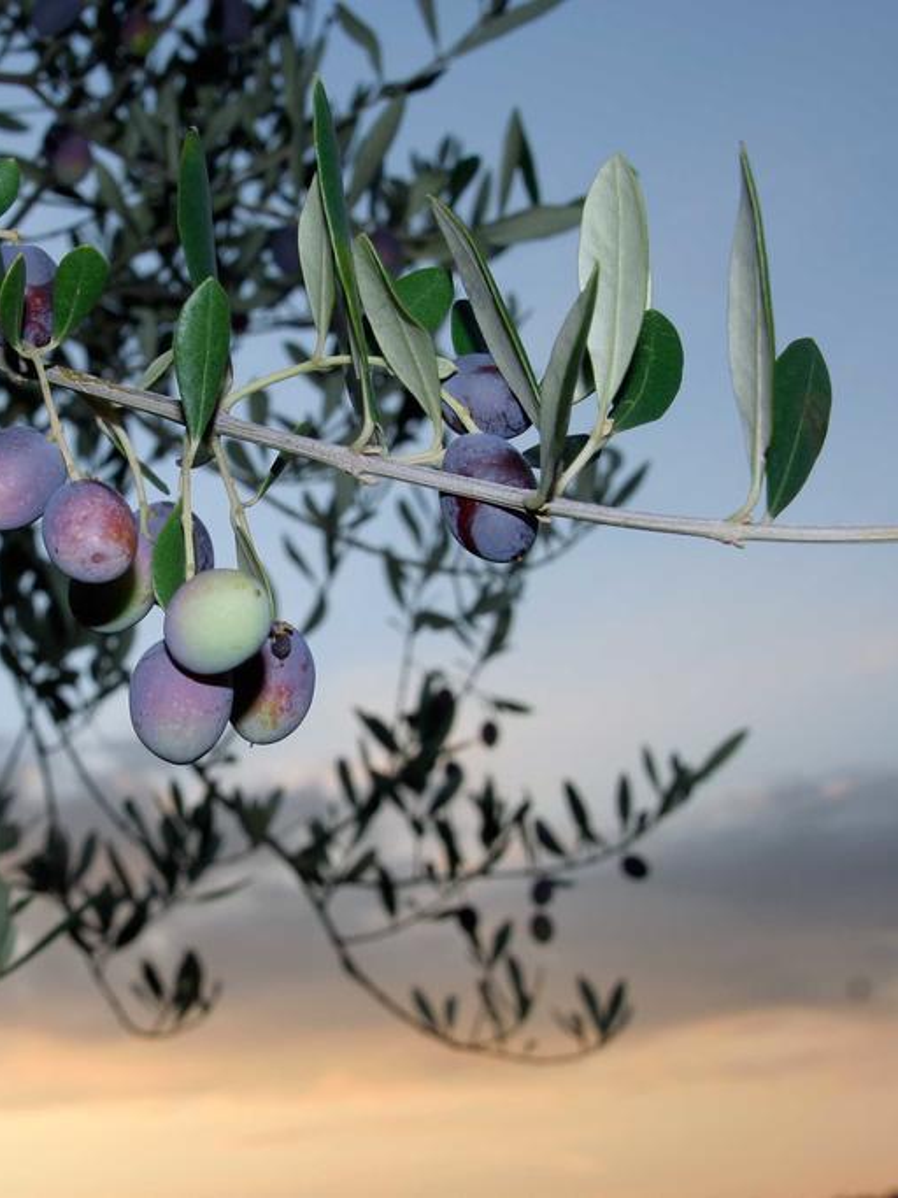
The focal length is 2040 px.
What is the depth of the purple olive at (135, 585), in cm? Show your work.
Endpoints: (73, 618), (201, 521)
Actual size ≈ 3.0 cm
Apparent size = √((201 - 73)² + (618 - 521)²) = 161 px
Distance from the camera = focal length · actual size / apparent size = 2040 · 3.0 / 161 = 38.0 cm
